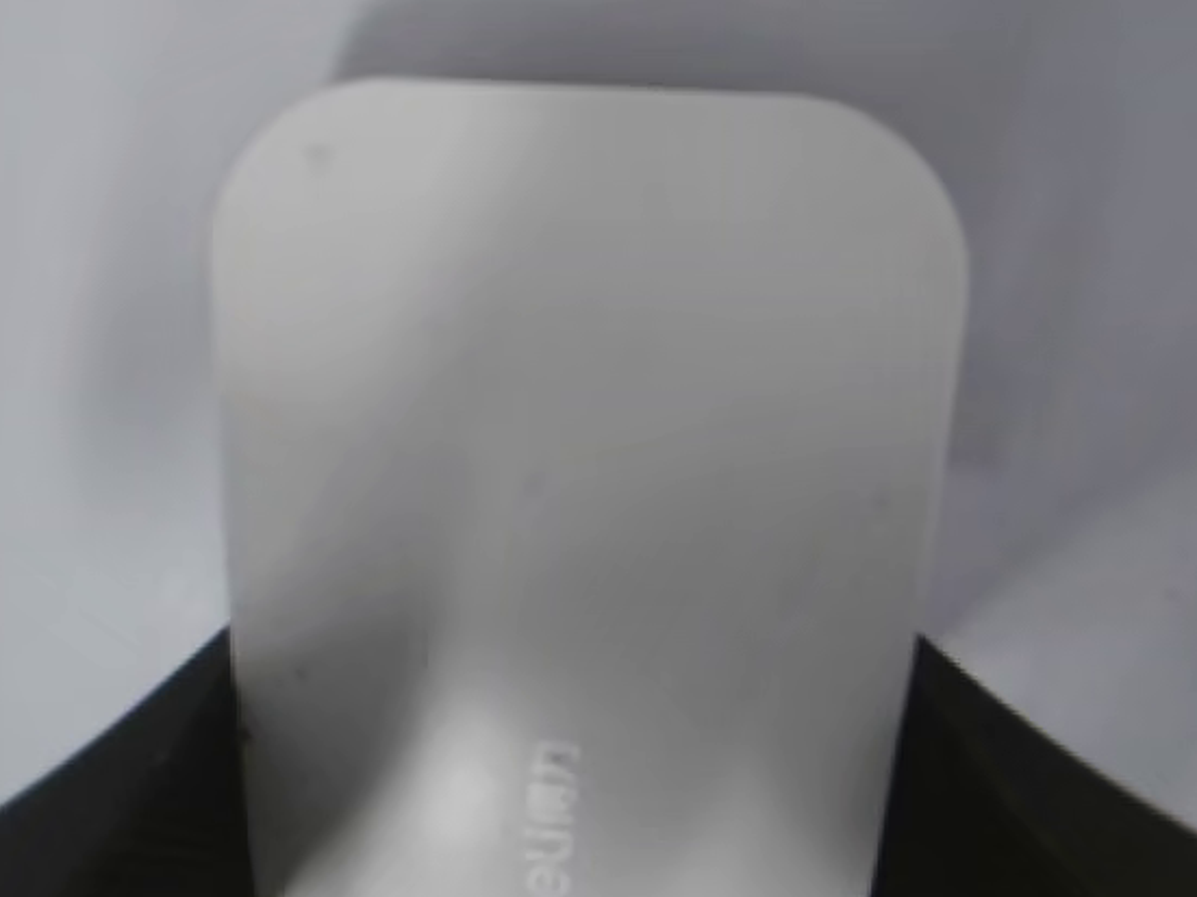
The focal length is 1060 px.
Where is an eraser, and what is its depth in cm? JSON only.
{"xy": [583, 518], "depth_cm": 9.8}
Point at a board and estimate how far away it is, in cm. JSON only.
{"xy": [40, 409], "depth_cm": 13.9}
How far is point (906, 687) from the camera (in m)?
0.097
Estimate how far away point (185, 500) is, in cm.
14.2
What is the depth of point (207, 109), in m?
0.122
